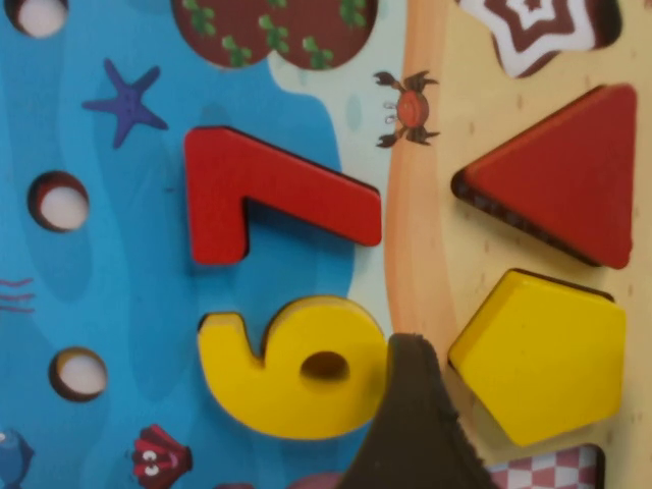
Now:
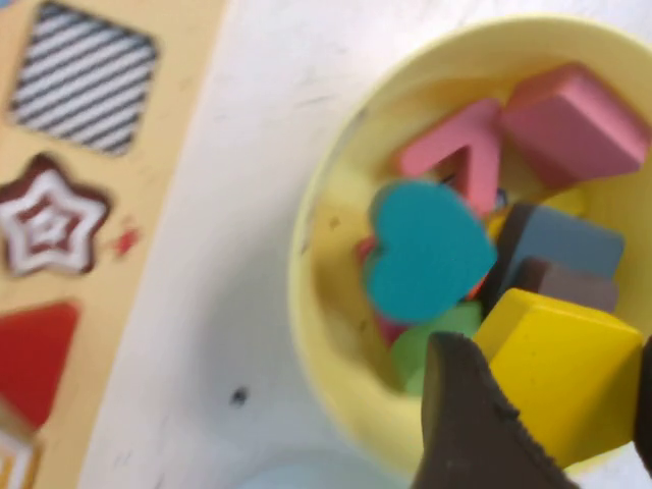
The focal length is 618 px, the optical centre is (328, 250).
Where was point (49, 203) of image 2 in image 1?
out of view
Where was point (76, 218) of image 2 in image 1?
out of view
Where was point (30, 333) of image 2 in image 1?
[577, 144]
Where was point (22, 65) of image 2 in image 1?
out of view
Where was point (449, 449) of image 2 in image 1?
on the gripper
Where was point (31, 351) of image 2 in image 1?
[585, 170]
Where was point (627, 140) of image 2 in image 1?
out of view
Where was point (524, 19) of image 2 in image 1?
out of view
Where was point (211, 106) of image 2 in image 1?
out of view
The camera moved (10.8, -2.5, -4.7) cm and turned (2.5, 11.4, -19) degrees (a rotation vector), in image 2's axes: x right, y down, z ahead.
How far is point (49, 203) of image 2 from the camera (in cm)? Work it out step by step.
Same point in image 1: out of view, so can't triangulate
Depth by eye ≈ 17.5 cm
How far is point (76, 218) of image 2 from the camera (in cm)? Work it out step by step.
Same point in image 1: out of view, so can't triangulate
Depth by eye ≈ 17.7 cm
